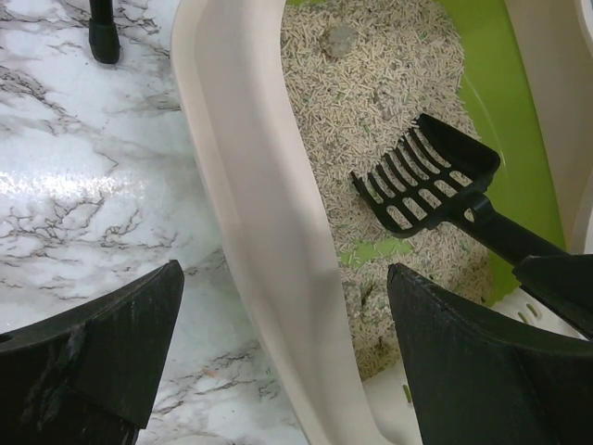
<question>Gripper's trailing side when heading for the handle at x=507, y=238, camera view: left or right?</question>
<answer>Left.</answer>
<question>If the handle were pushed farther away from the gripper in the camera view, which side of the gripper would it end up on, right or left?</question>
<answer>Right.</answer>
